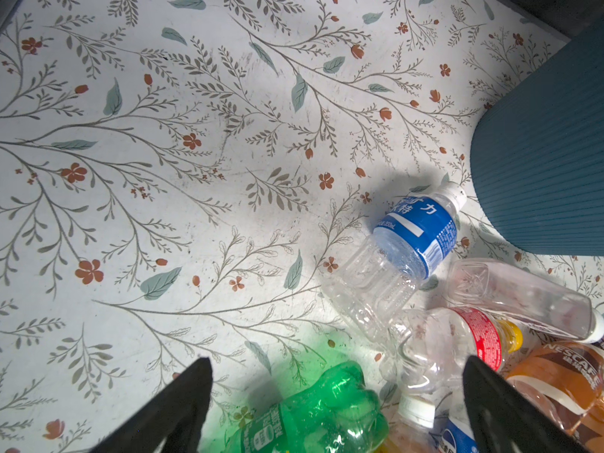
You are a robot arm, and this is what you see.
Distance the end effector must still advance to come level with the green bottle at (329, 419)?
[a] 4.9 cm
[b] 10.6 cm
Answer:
[a] 4.9 cm
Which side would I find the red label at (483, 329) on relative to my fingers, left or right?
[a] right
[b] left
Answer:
[a] right
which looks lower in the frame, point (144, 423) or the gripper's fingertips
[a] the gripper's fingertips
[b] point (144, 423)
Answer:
[b] point (144, 423)
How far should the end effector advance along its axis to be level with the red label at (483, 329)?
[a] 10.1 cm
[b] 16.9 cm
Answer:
[a] 10.1 cm
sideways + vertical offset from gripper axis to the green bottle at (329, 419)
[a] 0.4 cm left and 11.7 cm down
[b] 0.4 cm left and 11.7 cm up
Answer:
[a] 0.4 cm left and 11.7 cm down
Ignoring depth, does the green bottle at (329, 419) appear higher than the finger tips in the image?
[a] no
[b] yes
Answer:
[a] no
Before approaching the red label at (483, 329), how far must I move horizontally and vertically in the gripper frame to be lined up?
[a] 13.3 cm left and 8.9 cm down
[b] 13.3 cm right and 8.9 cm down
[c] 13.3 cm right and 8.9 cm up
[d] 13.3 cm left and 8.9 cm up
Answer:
[b] 13.3 cm right and 8.9 cm down
